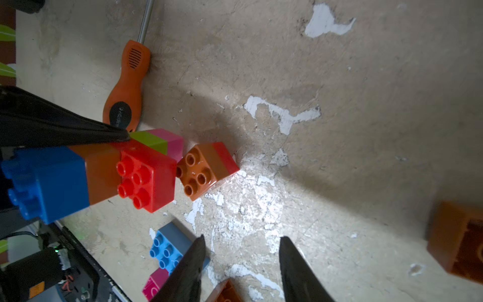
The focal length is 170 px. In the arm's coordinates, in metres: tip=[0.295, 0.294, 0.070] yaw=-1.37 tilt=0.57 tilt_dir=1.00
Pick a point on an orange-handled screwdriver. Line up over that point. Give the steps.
Orange-handled screwdriver: at (125, 99)
Going straight down, the gripper lands at: (269, 206)
Offset right in the image ≈ -0.151 m
Offset up in the image ≈ 0.093 m
Image right, in the arm's axes = (cos(yaw), sin(yaw)) = (cos(-1.37), sin(-1.37)) = (0.199, -0.980)
Image up, in the arm's axes = (-sin(yaw), cos(yaw)) = (0.980, 0.199)
Move = offset right * image right + offset up * image up = -0.151 * (0.199, -0.980) + 0.093 * (0.980, 0.199) = (0.061, 0.166) m
Target = tip + move = (0.295, 0.294) + (0.061, 0.166) = (0.356, 0.460) m
Distance to move = sqrt(0.061^2 + 0.166^2) = 0.177 m
Lined up already (within 0.02 m)? 0.177 >= 0.02, so no
